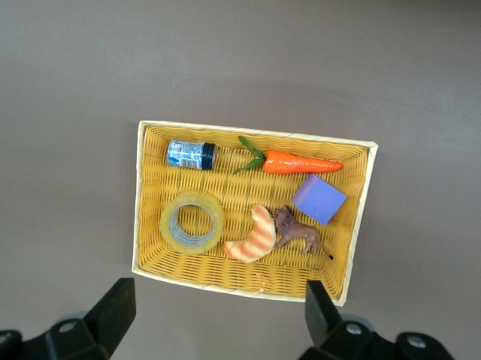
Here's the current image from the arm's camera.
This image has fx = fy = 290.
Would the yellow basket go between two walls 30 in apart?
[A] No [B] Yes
[B] Yes
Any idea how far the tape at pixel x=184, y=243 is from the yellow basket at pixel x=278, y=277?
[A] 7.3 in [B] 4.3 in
[A] 7.3 in
